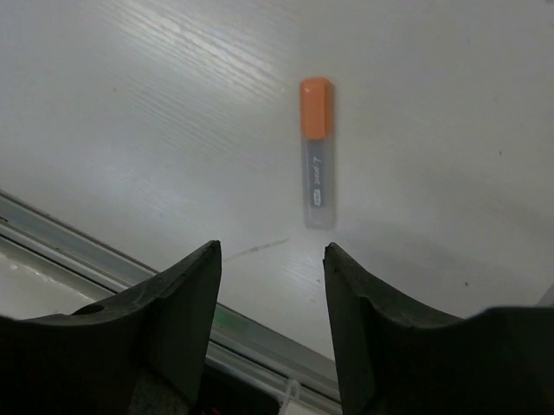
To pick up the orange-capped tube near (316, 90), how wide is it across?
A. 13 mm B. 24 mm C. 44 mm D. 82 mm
B. 24 mm
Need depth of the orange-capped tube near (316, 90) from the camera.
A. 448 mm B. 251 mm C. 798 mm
B. 251 mm
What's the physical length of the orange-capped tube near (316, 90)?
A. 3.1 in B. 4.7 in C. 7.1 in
B. 4.7 in
